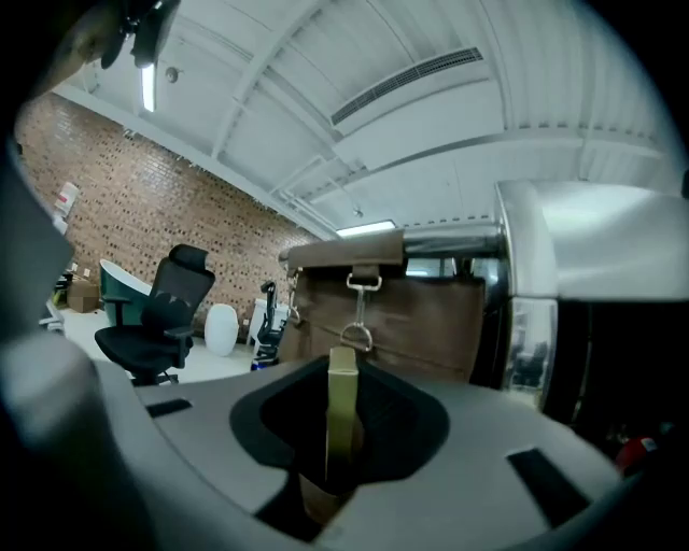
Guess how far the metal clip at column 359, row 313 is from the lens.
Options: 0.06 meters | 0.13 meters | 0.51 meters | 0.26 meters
0.13 meters
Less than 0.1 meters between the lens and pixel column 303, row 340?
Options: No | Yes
No
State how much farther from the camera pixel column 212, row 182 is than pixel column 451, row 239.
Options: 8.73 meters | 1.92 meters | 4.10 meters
1.92 meters
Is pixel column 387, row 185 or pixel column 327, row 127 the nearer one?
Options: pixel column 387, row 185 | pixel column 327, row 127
pixel column 327, row 127
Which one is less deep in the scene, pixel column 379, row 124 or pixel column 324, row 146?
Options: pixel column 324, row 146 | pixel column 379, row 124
pixel column 379, row 124
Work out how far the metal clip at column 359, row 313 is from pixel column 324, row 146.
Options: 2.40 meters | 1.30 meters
2.40 meters
